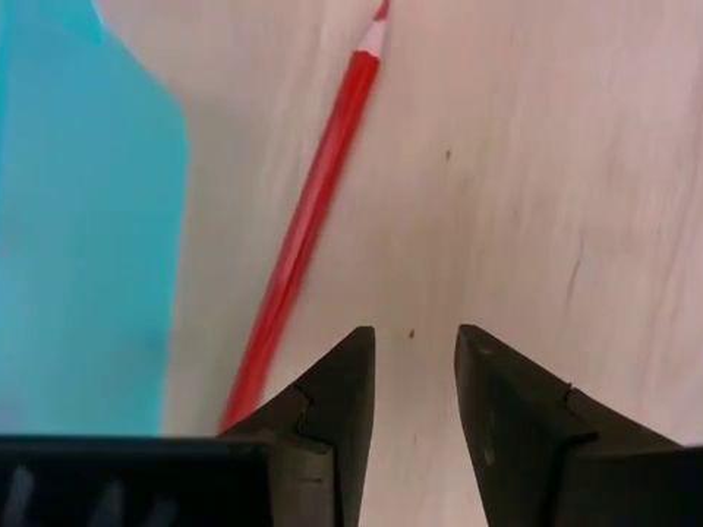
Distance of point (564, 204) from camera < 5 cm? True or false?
false
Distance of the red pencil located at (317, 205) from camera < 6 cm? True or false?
false
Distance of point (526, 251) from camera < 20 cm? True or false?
true
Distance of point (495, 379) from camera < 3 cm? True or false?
false
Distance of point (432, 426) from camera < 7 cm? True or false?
false
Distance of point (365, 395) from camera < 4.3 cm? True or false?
false
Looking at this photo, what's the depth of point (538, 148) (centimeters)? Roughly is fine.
It's roughly 12 cm from the lens.
